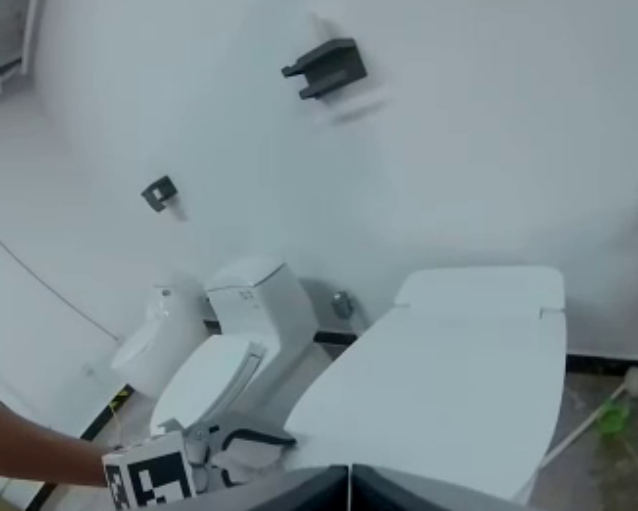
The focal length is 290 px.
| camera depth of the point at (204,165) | 123.0 cm |
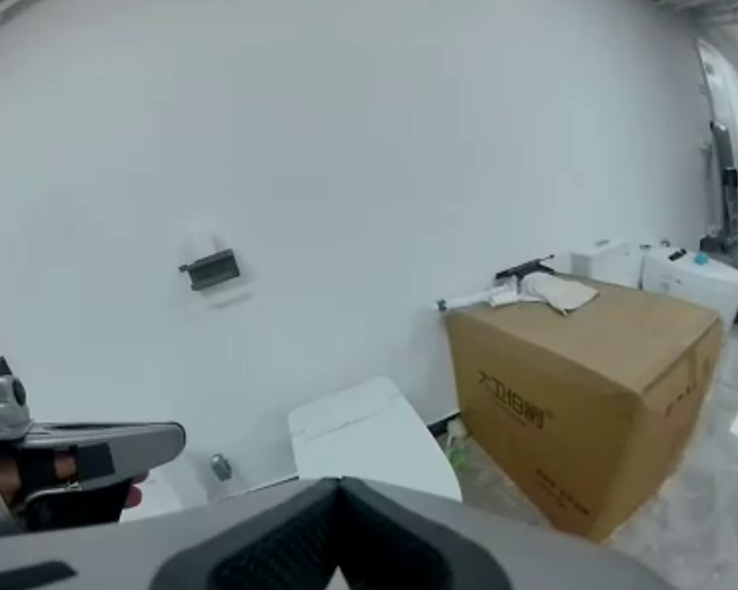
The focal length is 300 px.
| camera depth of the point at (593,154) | 140.8 cm |
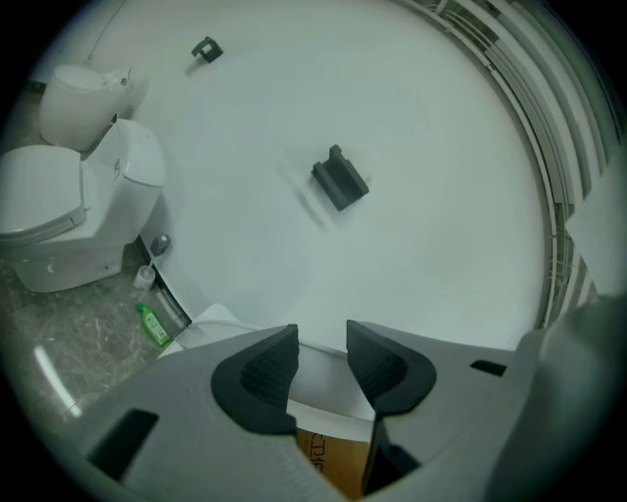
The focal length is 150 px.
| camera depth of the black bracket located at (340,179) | 43.2 cm |
